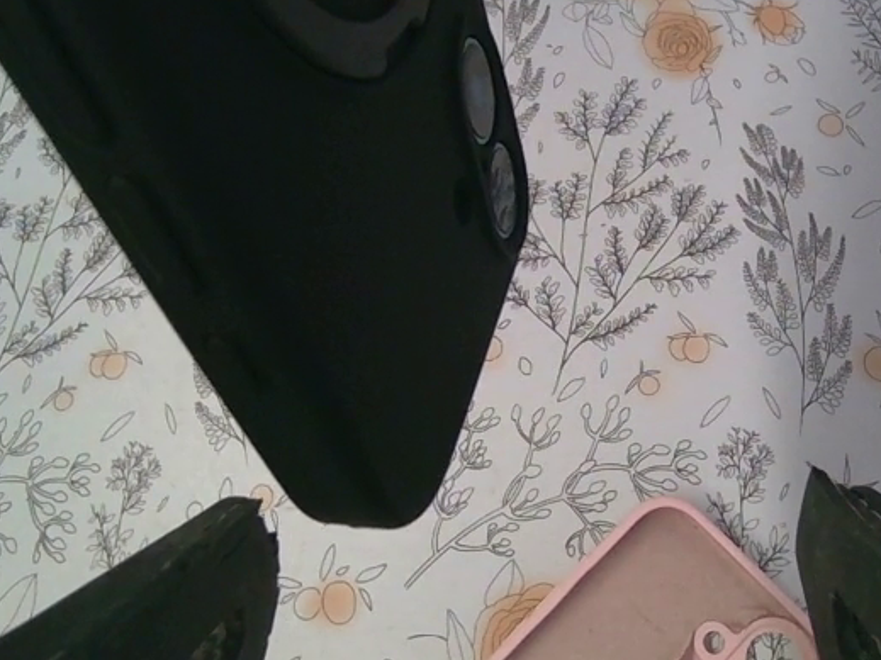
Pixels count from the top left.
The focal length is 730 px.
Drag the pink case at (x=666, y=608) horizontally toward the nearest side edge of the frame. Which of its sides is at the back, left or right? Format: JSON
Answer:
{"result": "left"}
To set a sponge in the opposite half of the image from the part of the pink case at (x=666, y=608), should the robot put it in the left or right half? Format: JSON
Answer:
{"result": "left"}
